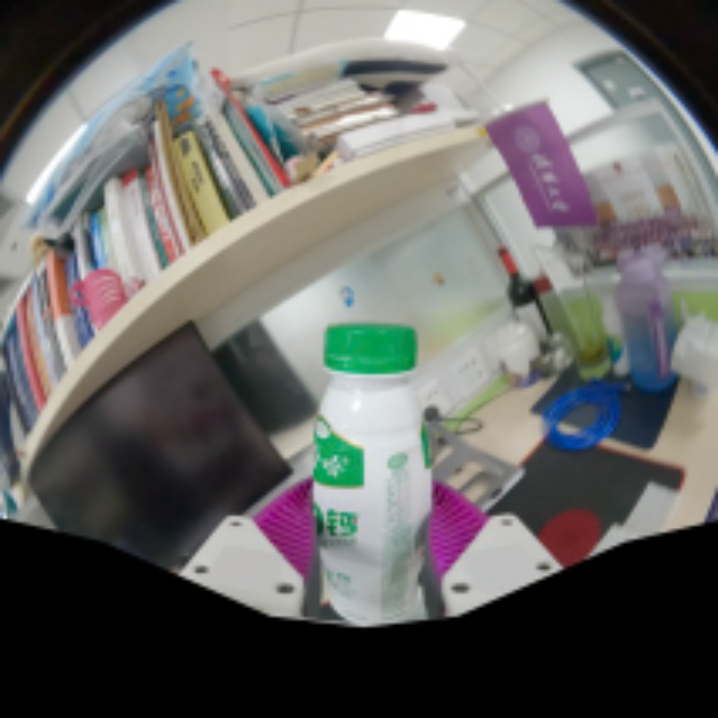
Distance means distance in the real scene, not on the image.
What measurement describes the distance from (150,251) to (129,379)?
21.7 centimetres

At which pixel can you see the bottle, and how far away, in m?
[369,483], 0.099 m

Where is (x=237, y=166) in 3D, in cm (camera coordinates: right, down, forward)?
(-15.9, -24.8, 29.6)

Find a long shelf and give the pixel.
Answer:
[291, 237]

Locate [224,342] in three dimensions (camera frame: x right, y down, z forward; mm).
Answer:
(-258, -32, 523)

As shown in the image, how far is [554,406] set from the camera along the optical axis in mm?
451

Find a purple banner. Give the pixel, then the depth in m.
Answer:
(547,160), 0.277 m

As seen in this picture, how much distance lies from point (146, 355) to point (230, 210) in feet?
0.89

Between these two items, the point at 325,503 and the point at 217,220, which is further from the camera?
the point at 217,220

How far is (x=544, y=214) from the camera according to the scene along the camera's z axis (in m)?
0.35

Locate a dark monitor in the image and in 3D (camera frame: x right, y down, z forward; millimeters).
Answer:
(156, 439), at (-336, 133, 388)

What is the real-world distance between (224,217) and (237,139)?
11.8 centimetres

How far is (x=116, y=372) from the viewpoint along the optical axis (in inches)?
14.07

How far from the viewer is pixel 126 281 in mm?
270

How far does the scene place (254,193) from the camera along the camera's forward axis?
0.30 meters

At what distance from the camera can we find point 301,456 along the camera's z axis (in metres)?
0.57

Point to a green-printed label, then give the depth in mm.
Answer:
(342,466), 101 mm

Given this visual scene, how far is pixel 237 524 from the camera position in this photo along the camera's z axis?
0.291 ft

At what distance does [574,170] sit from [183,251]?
52.7 centimetres

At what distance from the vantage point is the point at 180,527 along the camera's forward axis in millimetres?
381

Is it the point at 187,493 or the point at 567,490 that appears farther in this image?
the point at 187,493

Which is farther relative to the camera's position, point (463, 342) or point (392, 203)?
point (463, 342)
